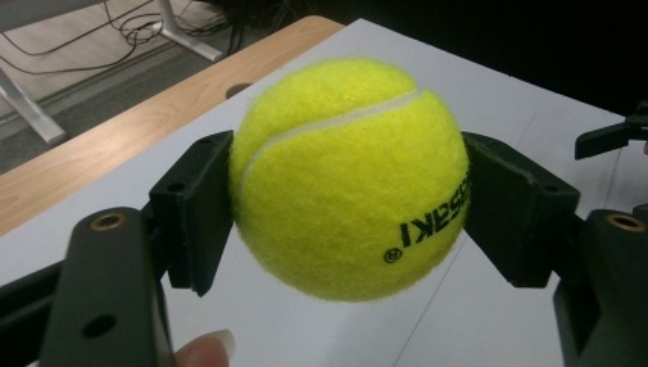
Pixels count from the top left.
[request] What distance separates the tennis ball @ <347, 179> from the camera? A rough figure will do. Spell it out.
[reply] eight centimetres
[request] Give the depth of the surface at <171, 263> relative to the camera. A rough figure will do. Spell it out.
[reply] eight centimetres
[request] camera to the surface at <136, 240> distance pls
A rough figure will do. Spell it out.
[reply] seven centimetres
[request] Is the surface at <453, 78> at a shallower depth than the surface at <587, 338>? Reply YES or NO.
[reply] NO
